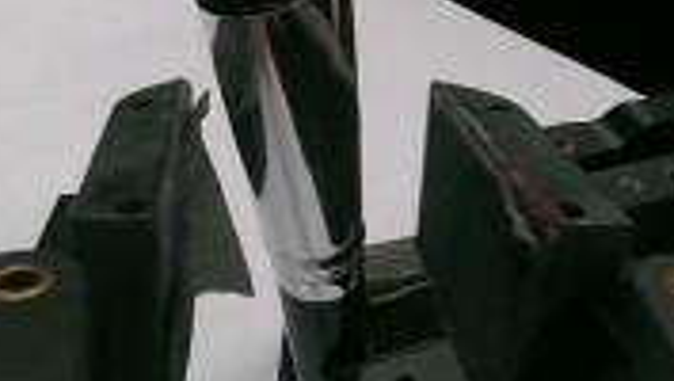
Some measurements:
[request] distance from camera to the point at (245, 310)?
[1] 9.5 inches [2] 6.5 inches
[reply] 1
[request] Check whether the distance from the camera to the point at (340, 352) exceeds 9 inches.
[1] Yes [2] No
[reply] 2
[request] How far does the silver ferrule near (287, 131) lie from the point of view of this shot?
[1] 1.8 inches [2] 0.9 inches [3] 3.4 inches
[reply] 3
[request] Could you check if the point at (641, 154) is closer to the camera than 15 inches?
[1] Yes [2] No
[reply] 1
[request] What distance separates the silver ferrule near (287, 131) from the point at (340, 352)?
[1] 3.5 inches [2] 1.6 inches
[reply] 2
